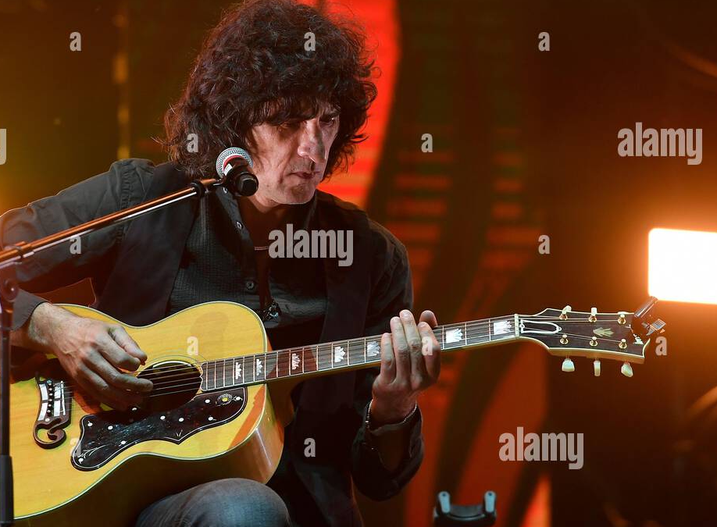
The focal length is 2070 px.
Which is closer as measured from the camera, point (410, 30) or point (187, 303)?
point (187, 303)

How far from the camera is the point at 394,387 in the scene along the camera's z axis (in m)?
5.50

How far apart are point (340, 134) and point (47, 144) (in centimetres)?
130

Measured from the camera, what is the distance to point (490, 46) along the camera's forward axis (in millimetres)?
8018

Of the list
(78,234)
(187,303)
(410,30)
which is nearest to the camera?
(78,234)

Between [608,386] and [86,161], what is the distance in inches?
86.0

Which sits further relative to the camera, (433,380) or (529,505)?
(529,505)

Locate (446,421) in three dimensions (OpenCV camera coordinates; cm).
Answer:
(34, 61, 801)

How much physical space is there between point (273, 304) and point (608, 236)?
2.32 meters

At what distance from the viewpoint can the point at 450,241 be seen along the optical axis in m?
8.02

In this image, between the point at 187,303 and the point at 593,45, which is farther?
the point at 593,45

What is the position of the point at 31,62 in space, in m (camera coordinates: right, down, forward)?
(-1.17, -0.72, 7.42)

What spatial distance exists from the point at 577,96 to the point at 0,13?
7.42 ft

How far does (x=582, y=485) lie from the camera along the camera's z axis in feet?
26.1

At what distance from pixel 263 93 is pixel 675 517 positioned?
2602mm

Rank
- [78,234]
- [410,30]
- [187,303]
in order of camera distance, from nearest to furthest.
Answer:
[78,234] → [187,303] → [410,30]

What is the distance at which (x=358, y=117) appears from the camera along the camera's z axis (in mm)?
6655

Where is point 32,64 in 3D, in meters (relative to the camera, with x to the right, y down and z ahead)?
(-1.17, -0.71, 7.42)

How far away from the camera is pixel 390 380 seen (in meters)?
5.50

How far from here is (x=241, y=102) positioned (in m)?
6.40

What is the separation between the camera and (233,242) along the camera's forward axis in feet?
20.1

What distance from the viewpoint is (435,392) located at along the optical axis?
315 inches

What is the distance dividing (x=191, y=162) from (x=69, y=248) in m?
0.67
